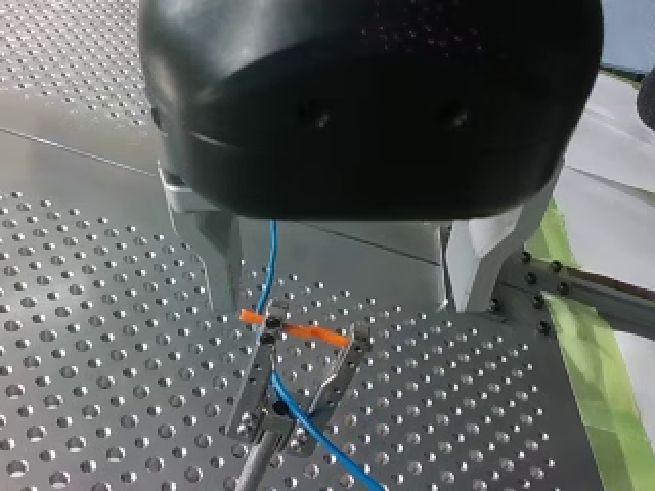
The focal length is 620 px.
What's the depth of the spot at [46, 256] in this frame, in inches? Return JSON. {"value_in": 15.4}
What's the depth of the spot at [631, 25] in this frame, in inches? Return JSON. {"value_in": 44.5}
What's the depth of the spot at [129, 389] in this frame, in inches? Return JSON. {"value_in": 13.2}
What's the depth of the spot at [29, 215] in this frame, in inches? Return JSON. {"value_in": 16.3}
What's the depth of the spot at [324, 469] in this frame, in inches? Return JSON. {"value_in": 13.2}
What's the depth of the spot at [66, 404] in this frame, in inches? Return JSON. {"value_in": 12.5}
